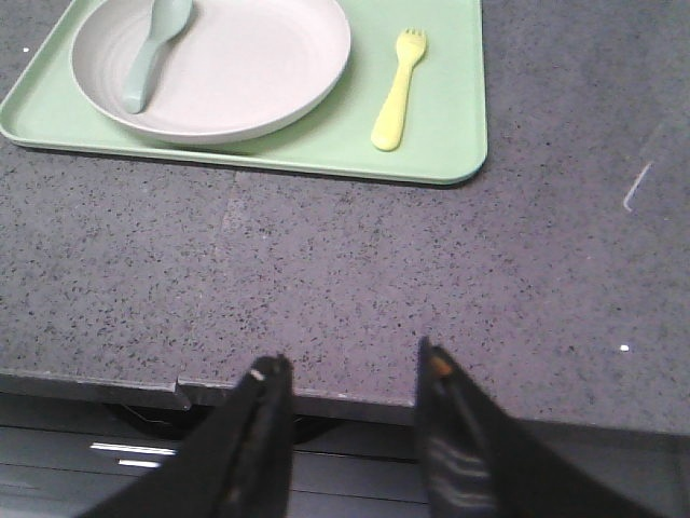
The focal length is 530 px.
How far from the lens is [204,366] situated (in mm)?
311

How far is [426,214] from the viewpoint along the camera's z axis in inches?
14.72

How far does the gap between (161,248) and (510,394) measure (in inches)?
9.38

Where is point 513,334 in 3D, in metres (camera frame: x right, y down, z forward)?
(0.104, 0.053, 0.323)

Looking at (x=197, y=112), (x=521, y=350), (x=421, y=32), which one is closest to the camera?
(x=521, y=350)

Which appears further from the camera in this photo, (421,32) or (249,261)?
(421,32)

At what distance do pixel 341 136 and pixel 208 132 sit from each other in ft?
0.34

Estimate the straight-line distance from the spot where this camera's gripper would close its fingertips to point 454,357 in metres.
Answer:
0.21

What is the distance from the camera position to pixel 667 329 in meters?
0.32

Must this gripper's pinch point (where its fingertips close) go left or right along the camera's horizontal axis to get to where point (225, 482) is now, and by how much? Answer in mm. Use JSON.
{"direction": "left", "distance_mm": 18}

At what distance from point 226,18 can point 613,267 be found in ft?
1.28

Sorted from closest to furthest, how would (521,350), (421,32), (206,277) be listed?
1. (521,350)
2. (206,277)
3. (421,32)

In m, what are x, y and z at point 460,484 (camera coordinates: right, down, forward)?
(0.015, 0.029, 0.066)

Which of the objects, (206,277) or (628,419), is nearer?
(628,419)

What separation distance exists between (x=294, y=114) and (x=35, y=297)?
0.696 feet

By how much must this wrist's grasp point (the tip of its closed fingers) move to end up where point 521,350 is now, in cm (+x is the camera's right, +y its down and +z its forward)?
(10.4, 3.0, 20.0)

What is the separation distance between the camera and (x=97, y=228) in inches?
14.44

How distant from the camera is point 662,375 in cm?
30.8

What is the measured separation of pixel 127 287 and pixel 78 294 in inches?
1.19

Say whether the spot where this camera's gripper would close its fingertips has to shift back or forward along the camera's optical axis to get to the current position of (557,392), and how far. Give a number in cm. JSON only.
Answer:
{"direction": "forward", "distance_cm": 18.6}

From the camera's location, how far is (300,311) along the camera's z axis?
1.087ft

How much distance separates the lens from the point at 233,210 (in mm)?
375

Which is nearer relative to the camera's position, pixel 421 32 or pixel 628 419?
pixel 628 419

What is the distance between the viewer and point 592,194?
38.3 cm

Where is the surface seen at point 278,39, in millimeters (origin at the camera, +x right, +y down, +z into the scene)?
(-57, -186, 481)

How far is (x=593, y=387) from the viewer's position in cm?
30.4

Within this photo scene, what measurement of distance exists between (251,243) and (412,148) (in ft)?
0.47
